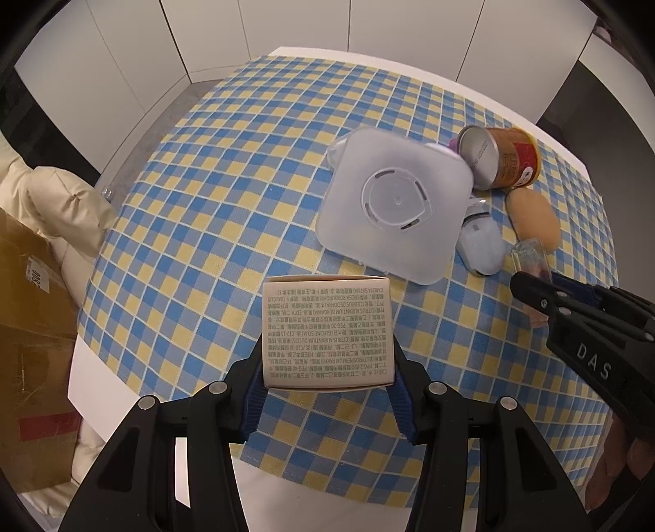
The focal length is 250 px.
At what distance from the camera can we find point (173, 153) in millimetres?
192

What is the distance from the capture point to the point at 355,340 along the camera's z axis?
8.8cm

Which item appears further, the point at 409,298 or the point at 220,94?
the point at 220,94

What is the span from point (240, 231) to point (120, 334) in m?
0.128

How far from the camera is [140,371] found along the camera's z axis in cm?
13.5

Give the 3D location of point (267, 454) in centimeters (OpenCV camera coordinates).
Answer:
(-3.6, 11.0, 12.3)

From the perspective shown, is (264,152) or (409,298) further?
(264,152)

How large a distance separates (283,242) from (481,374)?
161mm

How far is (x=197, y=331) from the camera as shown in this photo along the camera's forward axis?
145mm

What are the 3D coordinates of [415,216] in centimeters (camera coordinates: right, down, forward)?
(4.9, -3.2, 12.7)

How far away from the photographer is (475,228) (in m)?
0.150

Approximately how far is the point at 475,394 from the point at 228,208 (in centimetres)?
21.8

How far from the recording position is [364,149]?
128 mm

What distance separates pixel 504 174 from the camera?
0.139 m

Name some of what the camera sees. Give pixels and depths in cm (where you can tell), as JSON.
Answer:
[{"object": "cream carton", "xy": [328, 332], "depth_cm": 8.9}, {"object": "cardboard box", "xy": [29, 307]}, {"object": "checked table", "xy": [246, 164], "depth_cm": 18.3}, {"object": "cream cushion", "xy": [53, 205]}]

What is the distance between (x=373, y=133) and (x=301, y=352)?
0.401 feet

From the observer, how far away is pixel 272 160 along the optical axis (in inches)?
7.21

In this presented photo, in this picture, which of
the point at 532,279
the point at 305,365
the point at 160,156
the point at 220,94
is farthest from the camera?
the point at 220,94
